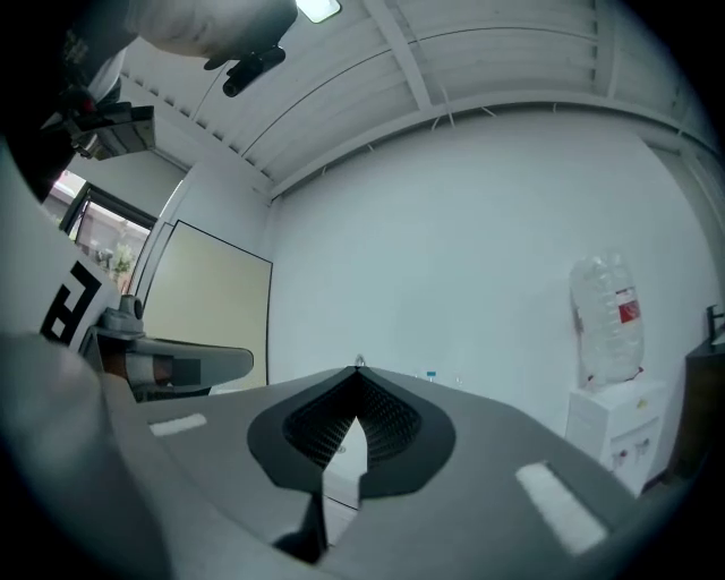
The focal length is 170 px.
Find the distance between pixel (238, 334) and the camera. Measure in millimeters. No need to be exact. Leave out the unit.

1066

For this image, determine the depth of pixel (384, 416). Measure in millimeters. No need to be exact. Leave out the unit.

77

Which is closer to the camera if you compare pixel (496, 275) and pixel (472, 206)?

pixel (496, 275)

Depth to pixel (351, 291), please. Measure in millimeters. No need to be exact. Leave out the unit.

968

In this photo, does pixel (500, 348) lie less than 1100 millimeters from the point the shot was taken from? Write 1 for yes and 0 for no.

1

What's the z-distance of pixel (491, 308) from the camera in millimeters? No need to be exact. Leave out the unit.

605

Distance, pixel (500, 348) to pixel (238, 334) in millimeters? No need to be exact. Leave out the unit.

1537

